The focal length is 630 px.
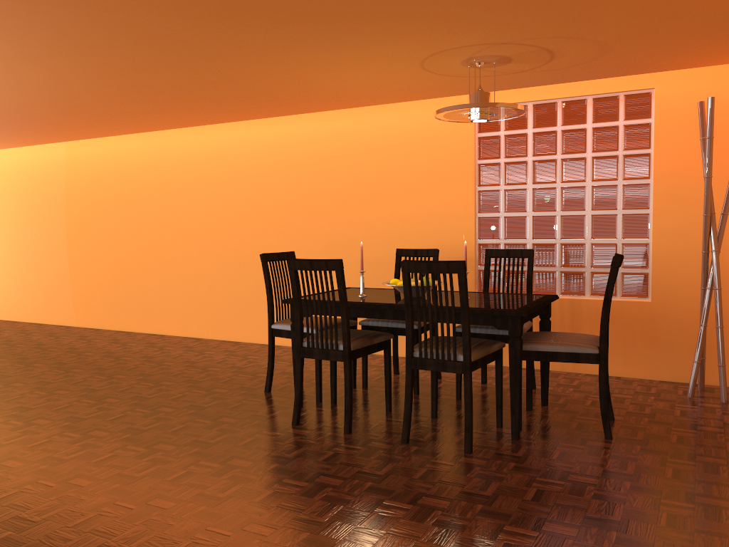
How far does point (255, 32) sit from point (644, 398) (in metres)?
2.68

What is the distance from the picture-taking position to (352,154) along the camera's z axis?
4624mm

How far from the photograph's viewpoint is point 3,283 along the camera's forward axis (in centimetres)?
673

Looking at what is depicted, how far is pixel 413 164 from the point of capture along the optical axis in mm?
4402

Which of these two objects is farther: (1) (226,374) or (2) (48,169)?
(2) (48,169)

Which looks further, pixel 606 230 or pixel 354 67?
pixel 606 230

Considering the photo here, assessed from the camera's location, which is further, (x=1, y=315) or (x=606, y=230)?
(x=1, y=315)

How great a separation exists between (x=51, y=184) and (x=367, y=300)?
449 cm

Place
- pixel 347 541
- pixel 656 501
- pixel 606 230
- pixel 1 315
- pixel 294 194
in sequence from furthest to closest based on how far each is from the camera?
pixel 1 315, pixel 294 194, pixel 606 230, pixel 656 501, pixel 347 541

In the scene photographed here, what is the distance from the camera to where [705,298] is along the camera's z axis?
133 inches

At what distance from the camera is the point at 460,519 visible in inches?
80.0

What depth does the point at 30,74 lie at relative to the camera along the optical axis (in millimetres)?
3098

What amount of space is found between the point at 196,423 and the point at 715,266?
2779 mm

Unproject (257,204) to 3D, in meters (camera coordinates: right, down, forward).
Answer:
(-0.86, -0.55, 5.07)

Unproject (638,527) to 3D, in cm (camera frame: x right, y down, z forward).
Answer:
(85, 79, 196)

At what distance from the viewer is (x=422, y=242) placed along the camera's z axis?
441cm

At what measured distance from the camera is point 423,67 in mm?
3083

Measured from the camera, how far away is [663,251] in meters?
3.70

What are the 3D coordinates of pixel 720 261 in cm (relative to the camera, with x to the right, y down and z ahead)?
(201, -7, 357)

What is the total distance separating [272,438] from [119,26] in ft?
5.94

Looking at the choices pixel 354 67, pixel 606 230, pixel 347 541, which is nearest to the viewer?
pixel 347 541

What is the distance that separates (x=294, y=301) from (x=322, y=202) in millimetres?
1915

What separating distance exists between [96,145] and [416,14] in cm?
449
